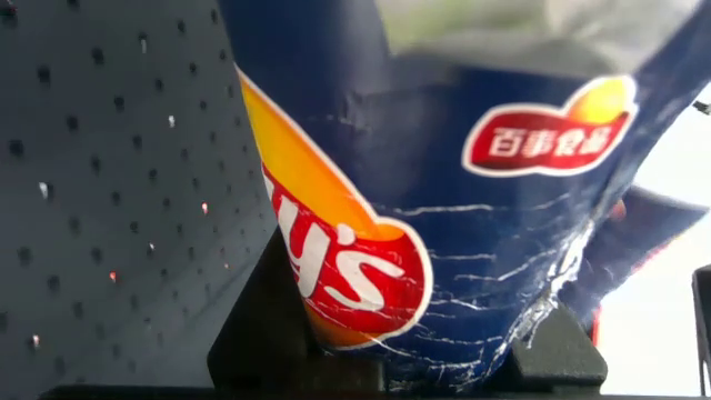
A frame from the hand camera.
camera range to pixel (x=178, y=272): 263 mm
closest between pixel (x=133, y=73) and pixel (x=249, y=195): Pixel (x=133, y=73)
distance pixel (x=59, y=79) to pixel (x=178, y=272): 146 mm
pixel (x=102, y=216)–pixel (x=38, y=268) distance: 38 mm
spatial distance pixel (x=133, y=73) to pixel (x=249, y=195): 133 mm
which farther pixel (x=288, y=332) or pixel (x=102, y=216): Pixel (x=102, y=216)
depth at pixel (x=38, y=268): 181 mm
